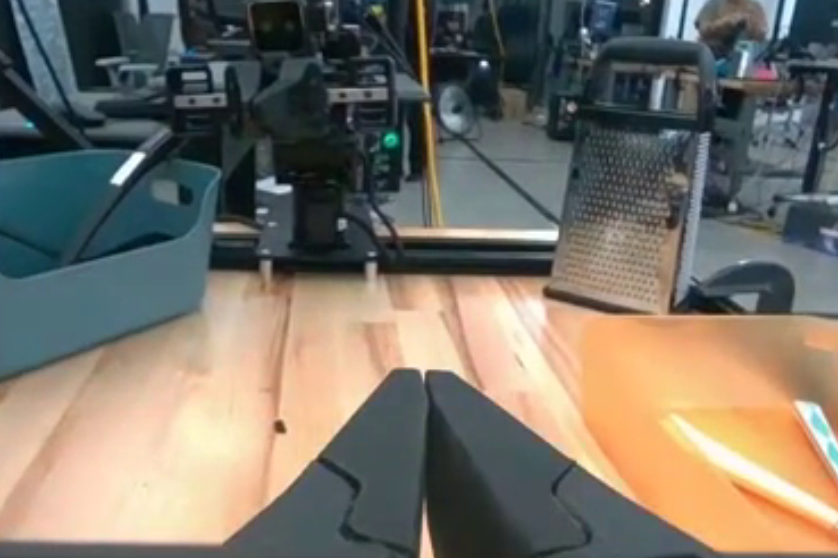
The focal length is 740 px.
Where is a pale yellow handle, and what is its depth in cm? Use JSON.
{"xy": [755, 477], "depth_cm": 42.7}
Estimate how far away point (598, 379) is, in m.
0.505
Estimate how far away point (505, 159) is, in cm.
591.2
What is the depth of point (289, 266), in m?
0.761
